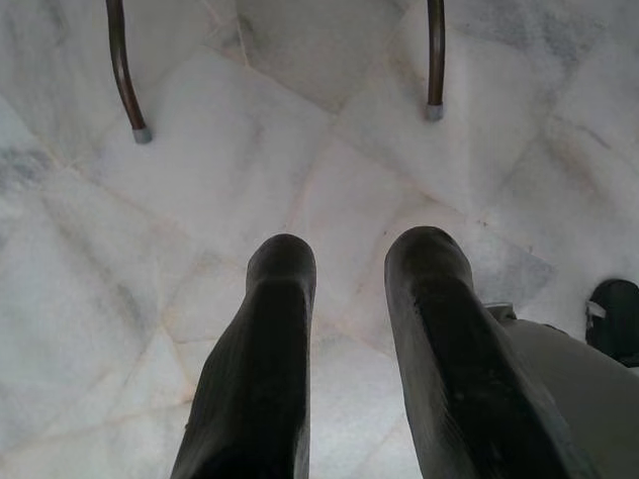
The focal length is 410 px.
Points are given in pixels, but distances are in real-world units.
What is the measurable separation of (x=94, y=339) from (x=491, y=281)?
624 millimetres

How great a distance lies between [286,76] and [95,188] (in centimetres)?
35.2

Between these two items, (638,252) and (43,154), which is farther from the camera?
(43,154)

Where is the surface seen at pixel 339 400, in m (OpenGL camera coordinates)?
(0.030, -0.244, -0.616)

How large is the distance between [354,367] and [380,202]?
25.1cm

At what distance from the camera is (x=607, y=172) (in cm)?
58.0

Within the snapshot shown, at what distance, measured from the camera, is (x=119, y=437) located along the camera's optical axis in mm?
647

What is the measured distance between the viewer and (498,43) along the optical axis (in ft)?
1.937

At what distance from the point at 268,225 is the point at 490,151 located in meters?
0.347

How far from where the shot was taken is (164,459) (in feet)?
2.103

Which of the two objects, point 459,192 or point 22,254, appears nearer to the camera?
point 459,192

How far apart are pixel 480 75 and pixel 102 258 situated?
2.117 feet

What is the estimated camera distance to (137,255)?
0.642m

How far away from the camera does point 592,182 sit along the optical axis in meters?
0.582

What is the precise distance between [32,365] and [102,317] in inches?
5.74

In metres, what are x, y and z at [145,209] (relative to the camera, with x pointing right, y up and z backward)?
(-0.275, 0.047, -0.640)

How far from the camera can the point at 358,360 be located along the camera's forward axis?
0.613 m

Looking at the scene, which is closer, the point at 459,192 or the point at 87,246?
the point at 459,192

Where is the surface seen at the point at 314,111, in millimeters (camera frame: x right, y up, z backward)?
(-7, 193, -613)

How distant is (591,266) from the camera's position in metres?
0.584

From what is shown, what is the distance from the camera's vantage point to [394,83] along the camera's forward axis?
1.974ft
